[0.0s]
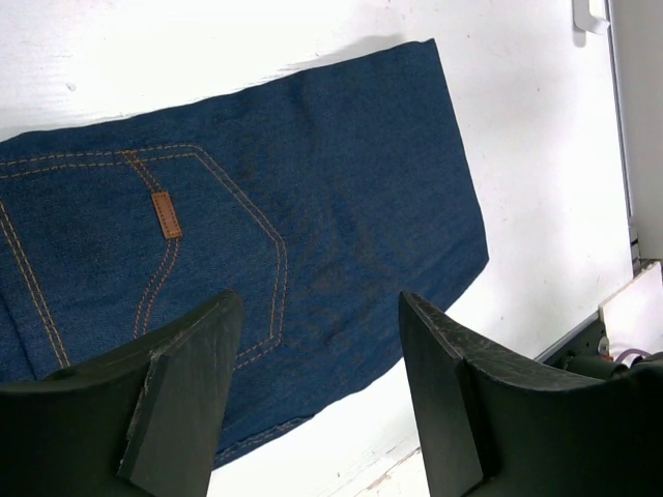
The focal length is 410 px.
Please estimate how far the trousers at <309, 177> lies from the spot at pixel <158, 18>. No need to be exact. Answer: 14 centimeters
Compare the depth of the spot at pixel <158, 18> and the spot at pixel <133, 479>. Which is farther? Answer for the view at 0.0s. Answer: the spot at pixel <158, 18>
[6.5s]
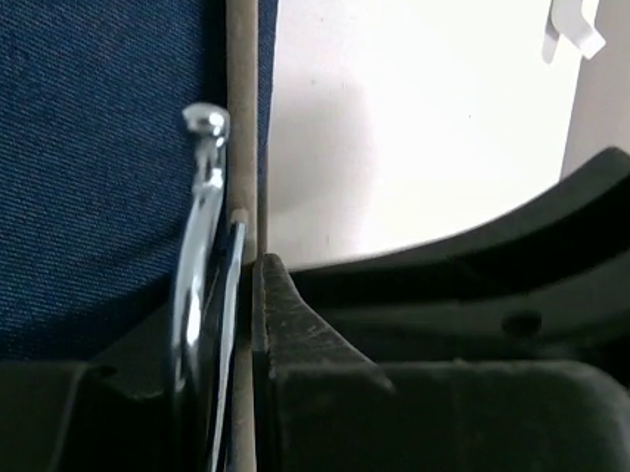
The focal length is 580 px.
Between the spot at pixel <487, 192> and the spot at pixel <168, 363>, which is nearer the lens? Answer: the spot at pixel <168, 363>
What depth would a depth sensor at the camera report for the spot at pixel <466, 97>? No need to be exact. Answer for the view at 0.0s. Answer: 41 centimeters
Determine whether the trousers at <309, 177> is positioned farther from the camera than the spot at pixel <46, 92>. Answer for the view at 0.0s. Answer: yes
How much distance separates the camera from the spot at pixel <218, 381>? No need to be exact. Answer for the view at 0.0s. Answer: 12 centimeters
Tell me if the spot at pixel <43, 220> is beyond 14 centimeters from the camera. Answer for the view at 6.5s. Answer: no
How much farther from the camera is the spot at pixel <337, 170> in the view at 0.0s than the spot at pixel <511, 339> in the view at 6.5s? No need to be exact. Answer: 16 centimeters
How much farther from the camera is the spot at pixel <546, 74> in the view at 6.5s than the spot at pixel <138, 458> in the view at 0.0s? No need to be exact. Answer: 33 centimeters
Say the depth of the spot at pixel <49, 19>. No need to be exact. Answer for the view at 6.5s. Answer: 10 centimeters
